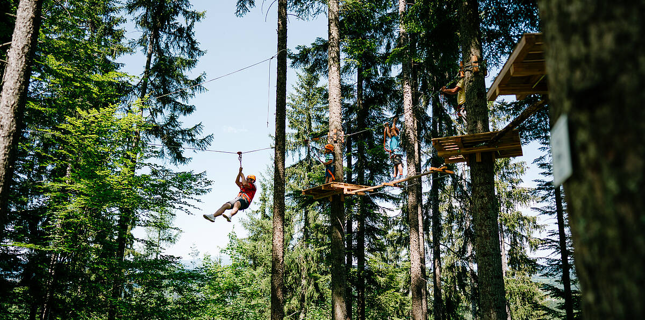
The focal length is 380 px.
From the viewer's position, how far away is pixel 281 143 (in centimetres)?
882

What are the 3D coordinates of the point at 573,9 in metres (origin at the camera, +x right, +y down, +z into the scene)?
(0.74, -0.44, 1.12)

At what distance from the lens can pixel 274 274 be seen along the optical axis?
8133 mm

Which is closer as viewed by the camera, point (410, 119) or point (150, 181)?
point (150, 181)

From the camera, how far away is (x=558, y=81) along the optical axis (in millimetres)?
1185

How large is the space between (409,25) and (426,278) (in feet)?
33.0

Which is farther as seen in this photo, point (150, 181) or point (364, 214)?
point (364, 214)

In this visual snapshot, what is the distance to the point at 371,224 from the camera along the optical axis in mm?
15648

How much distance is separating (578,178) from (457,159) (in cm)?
654

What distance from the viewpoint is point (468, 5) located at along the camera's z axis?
22.4 ft

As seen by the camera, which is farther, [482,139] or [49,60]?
[49,60]

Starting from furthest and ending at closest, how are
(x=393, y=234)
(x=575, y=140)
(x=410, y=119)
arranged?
(x=393, y=234) → (x=410, y=119) → (x=575, y=140)

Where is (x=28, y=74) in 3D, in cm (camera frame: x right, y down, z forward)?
(-451, -131, 586)

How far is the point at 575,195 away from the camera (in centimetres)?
111

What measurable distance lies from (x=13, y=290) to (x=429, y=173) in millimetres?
11377

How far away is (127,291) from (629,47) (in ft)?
40.1

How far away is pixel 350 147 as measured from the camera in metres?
15.6

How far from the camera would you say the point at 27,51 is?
582 cm

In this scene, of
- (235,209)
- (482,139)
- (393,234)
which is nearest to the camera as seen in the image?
(482,139)

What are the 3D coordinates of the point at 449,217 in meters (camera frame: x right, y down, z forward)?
(6.00, 2.73, 18.08)

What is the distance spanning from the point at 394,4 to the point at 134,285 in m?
13.1

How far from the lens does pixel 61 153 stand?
10.2 m

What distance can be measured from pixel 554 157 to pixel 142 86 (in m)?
15.0
